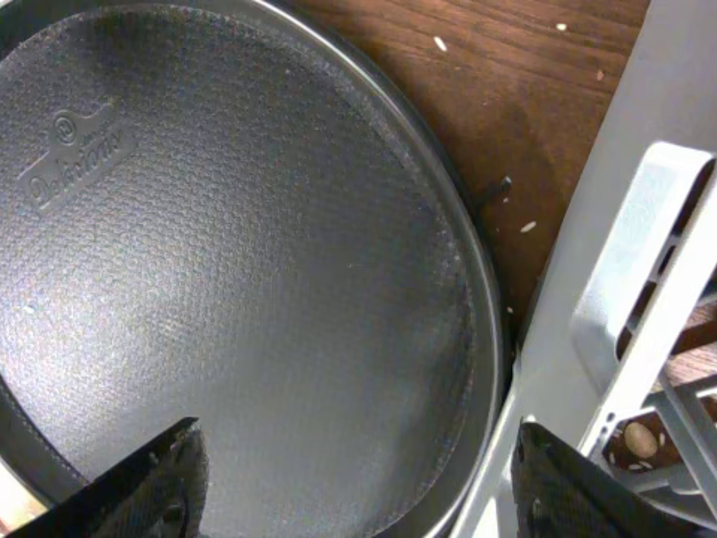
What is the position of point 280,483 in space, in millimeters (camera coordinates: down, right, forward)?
(127, -46, 285)

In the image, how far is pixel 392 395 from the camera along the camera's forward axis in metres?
0.246

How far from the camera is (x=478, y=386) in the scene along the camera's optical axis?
0.731 feet

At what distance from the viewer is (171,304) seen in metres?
0.266

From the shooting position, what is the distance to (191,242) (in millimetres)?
250

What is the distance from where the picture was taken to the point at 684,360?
0.669 feet

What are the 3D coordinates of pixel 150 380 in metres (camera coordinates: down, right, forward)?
(0.067, -0.125, 0.288)

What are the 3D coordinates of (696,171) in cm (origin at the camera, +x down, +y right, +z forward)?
(-2.5, 8.8, 12.6)

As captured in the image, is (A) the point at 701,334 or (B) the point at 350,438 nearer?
(A) the point at 701,334

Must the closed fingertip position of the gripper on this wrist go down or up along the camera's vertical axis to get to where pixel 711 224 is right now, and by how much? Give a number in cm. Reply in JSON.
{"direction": "up", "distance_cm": 4.4}

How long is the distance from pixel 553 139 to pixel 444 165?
1.75 inches

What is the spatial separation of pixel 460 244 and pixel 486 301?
0.089ft

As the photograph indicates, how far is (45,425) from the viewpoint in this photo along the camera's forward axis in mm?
328

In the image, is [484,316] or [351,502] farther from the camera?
[351,502]

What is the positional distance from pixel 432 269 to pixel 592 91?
0.095m

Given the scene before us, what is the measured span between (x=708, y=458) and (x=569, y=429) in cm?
6.7

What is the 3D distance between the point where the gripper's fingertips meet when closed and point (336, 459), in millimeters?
187

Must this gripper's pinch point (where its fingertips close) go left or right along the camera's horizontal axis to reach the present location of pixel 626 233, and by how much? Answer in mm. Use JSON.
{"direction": "right", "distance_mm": 78}

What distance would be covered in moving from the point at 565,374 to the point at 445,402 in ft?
0.319

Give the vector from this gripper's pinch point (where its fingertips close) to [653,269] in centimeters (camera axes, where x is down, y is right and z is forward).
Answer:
(-3.4, 8.5, 4.3)

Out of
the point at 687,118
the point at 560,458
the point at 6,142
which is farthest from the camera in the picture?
the point at 6,142

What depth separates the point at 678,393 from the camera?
0.194m

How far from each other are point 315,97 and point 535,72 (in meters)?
0.090

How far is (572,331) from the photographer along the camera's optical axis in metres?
0.153

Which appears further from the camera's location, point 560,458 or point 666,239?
point 666,239

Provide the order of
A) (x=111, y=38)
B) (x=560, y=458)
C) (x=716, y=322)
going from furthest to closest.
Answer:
(x=111, y=38) > (x=716, y=322) > (x=560, y=458)

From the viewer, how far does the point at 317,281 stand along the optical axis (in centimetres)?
23.7
